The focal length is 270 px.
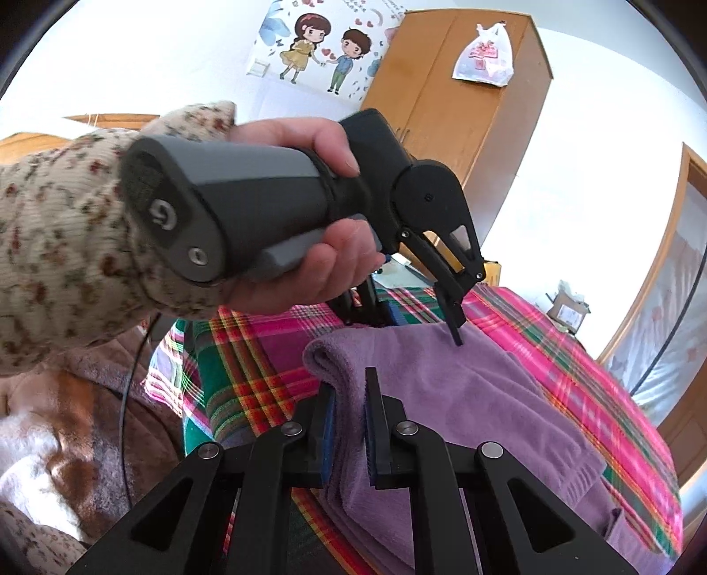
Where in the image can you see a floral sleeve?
(58, 248)

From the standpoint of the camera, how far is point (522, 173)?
1.244m

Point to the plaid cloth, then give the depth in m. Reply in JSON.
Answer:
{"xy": [248, 367], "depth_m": 0.160}

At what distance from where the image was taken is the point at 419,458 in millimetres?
63

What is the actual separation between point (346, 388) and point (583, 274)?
5.136ft

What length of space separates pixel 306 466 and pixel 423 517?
35 millimetres

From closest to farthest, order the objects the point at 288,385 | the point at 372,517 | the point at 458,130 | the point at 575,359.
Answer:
the point at 372,517 → the point at 288,385 → the point at 575,359 → the point at 458,130

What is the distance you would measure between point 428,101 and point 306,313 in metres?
1.310

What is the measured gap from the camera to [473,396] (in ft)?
0.574

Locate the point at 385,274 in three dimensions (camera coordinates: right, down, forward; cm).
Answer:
(9.0, -8.2, 75.0)

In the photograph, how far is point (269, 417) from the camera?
0.136 metres

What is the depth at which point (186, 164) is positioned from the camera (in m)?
0.052

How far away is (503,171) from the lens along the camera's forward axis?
1140 millimetres

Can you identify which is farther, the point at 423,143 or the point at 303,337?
the point at 423,143

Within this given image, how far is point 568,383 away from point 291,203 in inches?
17.82

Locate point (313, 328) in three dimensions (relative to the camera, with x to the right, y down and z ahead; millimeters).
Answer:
(-33, 20, 219)

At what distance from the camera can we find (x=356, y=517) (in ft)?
0.306

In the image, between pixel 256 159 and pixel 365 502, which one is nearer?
pixel 256 159

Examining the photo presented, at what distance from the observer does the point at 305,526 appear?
9.0cm
